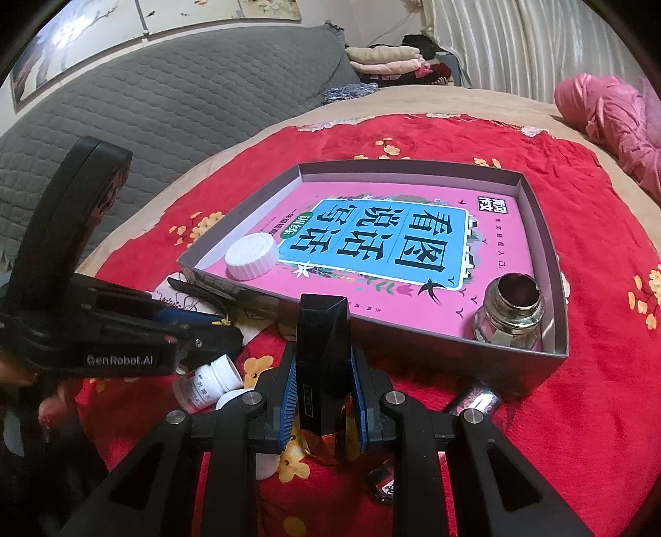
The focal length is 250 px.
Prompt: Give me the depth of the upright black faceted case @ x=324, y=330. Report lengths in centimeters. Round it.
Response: I'd say 10 centimeters.

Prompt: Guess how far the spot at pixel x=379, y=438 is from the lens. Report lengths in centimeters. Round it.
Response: I'd estimate 6 centimeters.

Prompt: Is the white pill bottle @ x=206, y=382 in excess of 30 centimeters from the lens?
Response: No

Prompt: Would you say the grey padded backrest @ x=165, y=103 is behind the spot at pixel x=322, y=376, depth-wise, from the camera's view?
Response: Yes

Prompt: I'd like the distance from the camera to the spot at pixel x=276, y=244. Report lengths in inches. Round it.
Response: 9 inches.

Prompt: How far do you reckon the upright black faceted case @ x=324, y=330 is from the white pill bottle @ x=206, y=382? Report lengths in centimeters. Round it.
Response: 10 centimeters

